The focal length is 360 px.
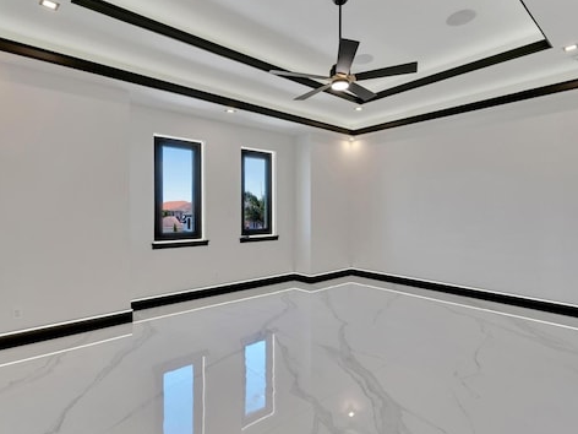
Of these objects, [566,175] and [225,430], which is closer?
[225,430]

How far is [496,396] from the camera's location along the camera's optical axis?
247cm

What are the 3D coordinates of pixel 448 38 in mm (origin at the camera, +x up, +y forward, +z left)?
(1758, 3466, -1575)

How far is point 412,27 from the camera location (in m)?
3.25

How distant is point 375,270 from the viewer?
6.36 meters

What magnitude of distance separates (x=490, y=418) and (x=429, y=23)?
3.13 m

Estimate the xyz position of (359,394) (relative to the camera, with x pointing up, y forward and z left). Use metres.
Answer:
(-1.23, 2.52, -0.49)

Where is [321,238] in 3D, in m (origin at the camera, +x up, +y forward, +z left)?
(-0.36, 6.20, -0.56)

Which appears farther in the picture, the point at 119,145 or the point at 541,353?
the point at 119,145

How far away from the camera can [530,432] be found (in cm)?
209

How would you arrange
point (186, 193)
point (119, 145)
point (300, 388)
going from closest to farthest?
point (300, 388) → point (119, 145) → point (186, 193)

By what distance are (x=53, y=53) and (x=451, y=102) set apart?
4.92 m

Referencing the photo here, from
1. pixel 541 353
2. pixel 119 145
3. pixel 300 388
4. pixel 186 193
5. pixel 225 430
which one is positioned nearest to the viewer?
pixel 225 430

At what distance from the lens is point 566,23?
9.41ft

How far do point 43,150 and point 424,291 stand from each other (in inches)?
207

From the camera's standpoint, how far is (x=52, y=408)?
231 cm

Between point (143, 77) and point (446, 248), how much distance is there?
4.72 m

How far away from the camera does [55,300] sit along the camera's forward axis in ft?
11.7

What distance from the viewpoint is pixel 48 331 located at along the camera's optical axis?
3.50 metres

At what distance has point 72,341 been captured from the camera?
347 centimetres

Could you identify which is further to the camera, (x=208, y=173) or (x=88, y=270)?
(x=208, y=173)

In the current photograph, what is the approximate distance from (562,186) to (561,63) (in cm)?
145

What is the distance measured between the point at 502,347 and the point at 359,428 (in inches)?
78.2
